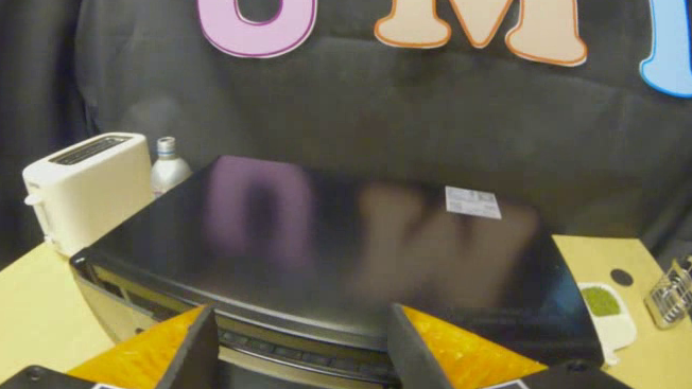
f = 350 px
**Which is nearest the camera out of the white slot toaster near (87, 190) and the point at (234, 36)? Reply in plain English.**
Of the two, the white slot toaster near (87, 190) and the point at (234, 36), the one nearest the camera is the white slot toaster near (87, 190).

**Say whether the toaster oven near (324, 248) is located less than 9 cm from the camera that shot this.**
Nope

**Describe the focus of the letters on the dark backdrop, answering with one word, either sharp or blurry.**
Sharp

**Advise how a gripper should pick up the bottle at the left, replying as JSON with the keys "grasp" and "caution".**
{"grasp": "close the fingers gently around the sides and lift straight up", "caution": "avoid bumping the neighbouring objects or squeezing too hard"}

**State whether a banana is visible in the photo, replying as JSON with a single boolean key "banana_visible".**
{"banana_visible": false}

